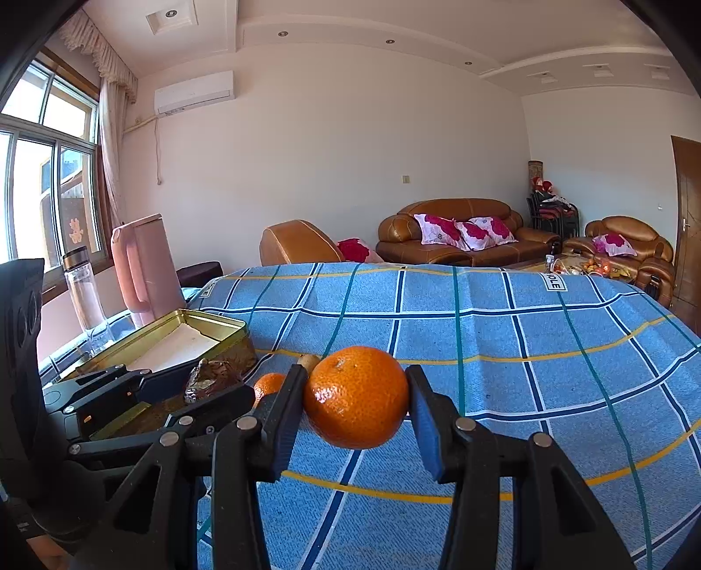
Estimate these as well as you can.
Where along the depth axis is the tin at (171,325), counting from the camera (millimeters)?
=> ~377 millimeters
Where along the depth axis is the table stand brown sofas at (460,232), counting from the camera (millimeters)?
=> ~2349 millimeters
Where along the depth axis is the surface at (544,430), counting from the camera (millimeters)?
=> ~161 millimeters
Where along the depth axis is the small orange at (268,385), counting from the camera (millimeters)?
=> ~216 millimeters
Where along the depth axis is the pink kettle at (145,267), counting from the camera (millimeters)?
=> ~401 millimeters
Where along the depth axis is the surface at (374,196), counting from the camera (millimeters)?
=> ~2669 millimeters
The surface at (172,361) or the surface at (193,169): which one is farther away from the camera?
=> the surface at (193,169)
So how far away from us is the surface at (462,394) in this picture (millimeters)?
=> ~223 millimeters
